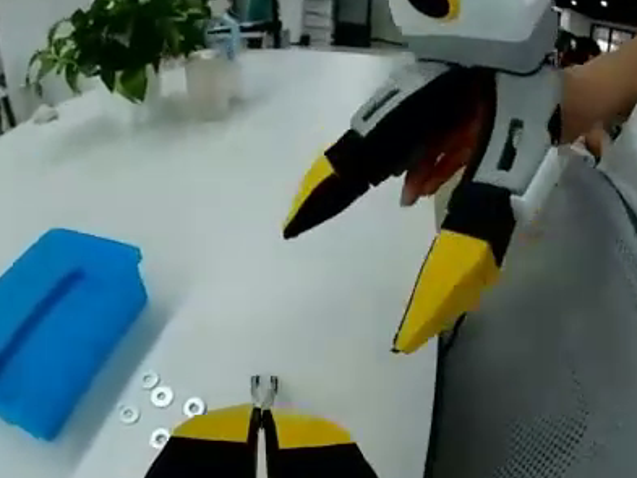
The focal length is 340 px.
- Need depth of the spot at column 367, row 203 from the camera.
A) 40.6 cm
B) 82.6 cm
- A) 40.6 cm
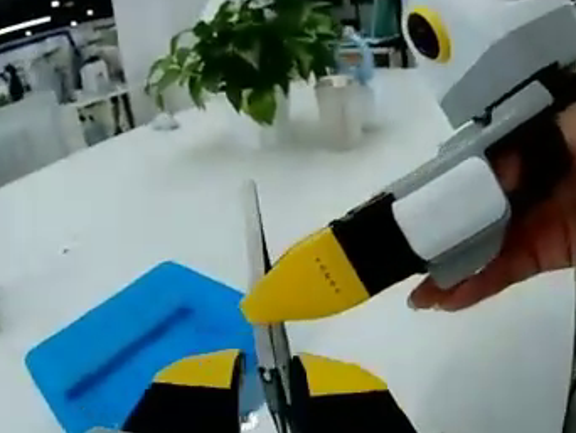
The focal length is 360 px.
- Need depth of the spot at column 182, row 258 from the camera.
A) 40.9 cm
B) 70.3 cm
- A) 40.9 cm
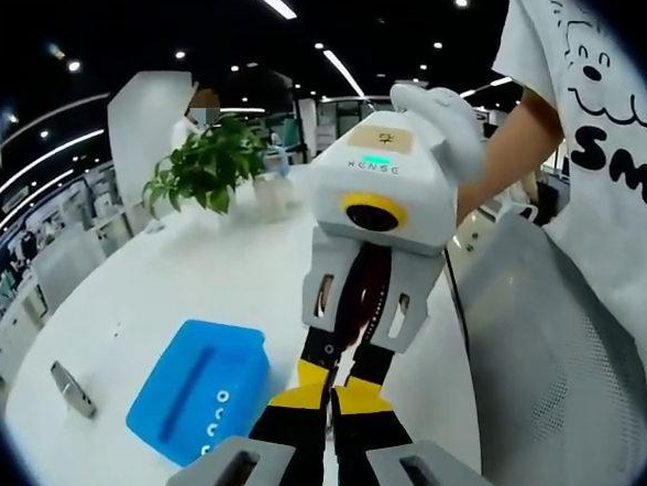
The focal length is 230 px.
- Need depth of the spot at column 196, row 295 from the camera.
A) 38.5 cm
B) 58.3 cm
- A) 38.5 cm
